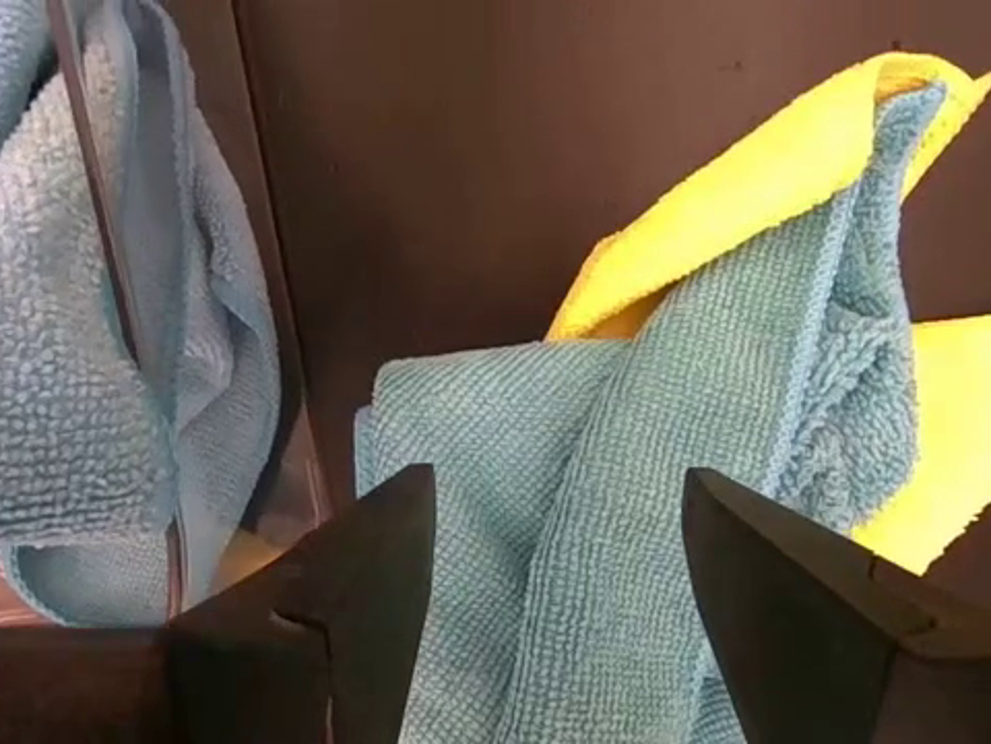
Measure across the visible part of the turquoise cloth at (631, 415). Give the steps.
Physical span ≈ 12.2 cm
Edges: (360, 415), (913, 415)
Apparent span = 913 − 360 = 553 px
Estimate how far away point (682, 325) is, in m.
0.139
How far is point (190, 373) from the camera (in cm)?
16.2
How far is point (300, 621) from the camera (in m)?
0.058
